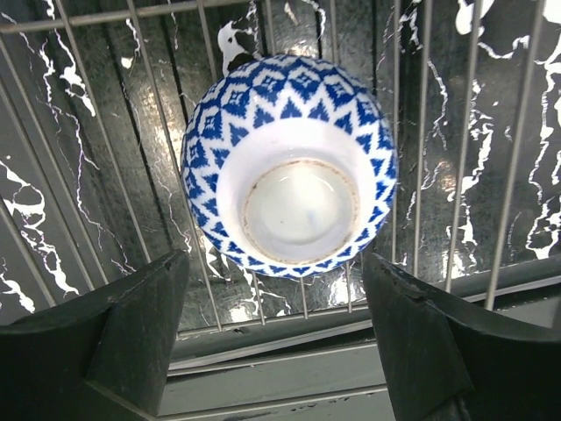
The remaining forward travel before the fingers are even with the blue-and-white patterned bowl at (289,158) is 0.020 metres.
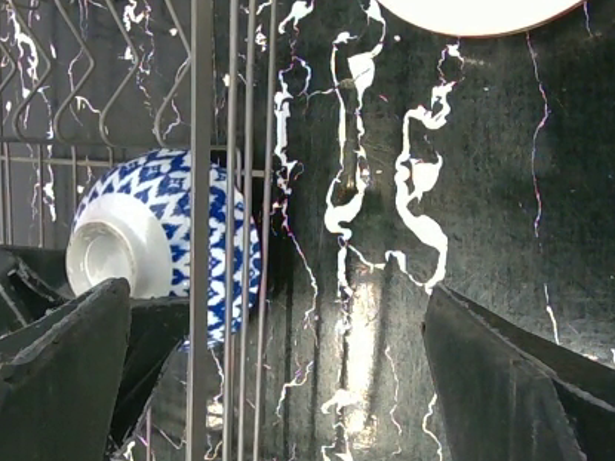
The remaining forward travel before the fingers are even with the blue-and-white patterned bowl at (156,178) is 0.121 metres.
